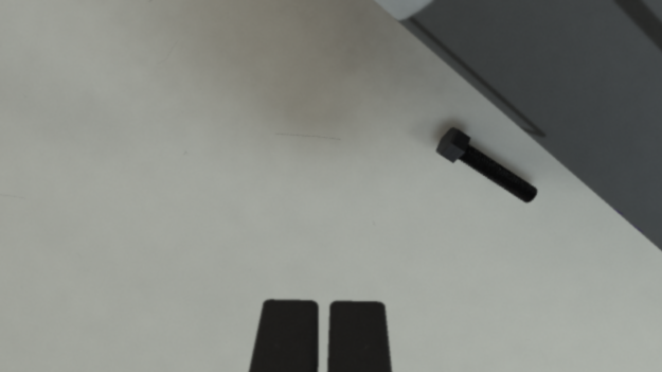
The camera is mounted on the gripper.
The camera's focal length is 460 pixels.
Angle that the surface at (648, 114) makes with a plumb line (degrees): 70
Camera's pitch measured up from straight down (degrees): 42
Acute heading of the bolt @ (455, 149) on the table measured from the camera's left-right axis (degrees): 29
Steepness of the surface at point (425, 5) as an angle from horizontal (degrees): 40
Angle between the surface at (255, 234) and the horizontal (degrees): 0
